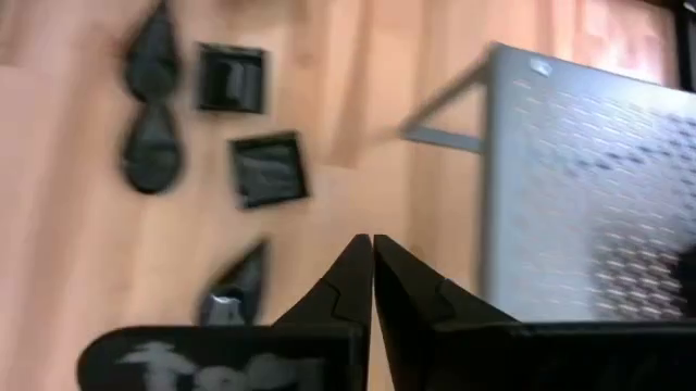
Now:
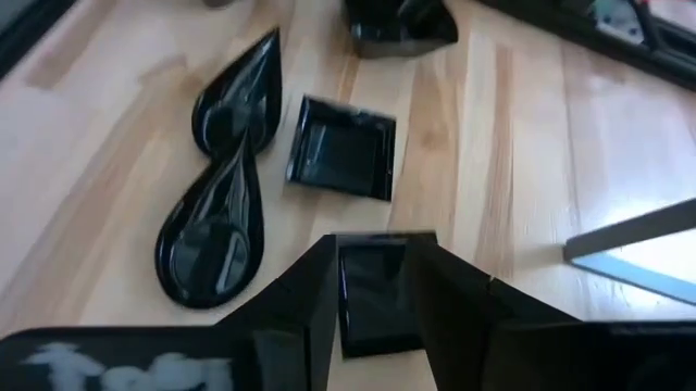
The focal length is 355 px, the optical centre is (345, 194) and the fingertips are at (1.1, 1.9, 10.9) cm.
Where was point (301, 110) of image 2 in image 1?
[197, 53]
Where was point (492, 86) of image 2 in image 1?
[356, 3]
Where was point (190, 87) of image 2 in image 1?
[112, 46]
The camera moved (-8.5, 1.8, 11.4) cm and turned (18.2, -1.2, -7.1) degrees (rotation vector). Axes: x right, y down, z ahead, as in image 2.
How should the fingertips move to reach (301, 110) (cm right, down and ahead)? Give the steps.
In image 1: (197, 53)
Lens distortion: small
Without the rotation = (197, 53) rotated by (-18.2, 1.2, 7.1) degrees = (227, 158)
Disparity in x = 227 - 301 = -74 px
Pixels from centre = 227 - 345 = -118 px
Depth = (focal length * move right - pixels from centre * move ahead) / disparity = (355 * (-8.5) - (-118) * 11.4) / (-74) = (-3017.5 - (-1345.2)) / (-74) = -1672.3 / (-74) = 22.6 cm
Right of the camera = (x - centre x) * depth / focal length = (301 - 345) * 22.6 / 355 = -2.8 cm
Down from the camera = (y - centre y) * depth / focal length = (110 - 194) * 22.6 / 355 = -5.3 cm
Offset = (right, down, depth) - fingertips = (-2.8, -5.3, 22.6) - (1.1, 1.9, 10.9) = (-3.9, -7.2, 11.7) cm
Between the fingers? no
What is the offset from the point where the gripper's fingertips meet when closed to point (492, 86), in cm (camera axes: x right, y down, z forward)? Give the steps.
In image 1: (356, 3)
Lens distortion: small
Without the rotation = (356, 3) rotated by (-18.2, 1.2, 7.1) degrees = (376, 133)
Disparity in x = 376 - 492 = -116 px
Pixels from centre = 376 - 345 = 31 px
Depth = (focal length * move right - pixels from centre * move ahead) / disparity = (355 * (-8.5) - 31 * 11.4) / (-116) = (-3017.5 - 353.4) / (-116) = -3370.9 / (-116) = 29.1 cm
Right of the camera = (x - centre x) * depth / focal length = (492 - 345) * 29.1 / 355 = 12.0 cm
Down from the camera = (y - centre y) * depth / focal length = (86 - 194) * 29.1 / 355 = -8.9 cm
Offset = (right, down, depth) - fingertips = (12.0, -8.9, 29.1) - (1.1, 1.9, 10.9) = (10.9, -10.8, 18.2) cm
Between the fingers? no
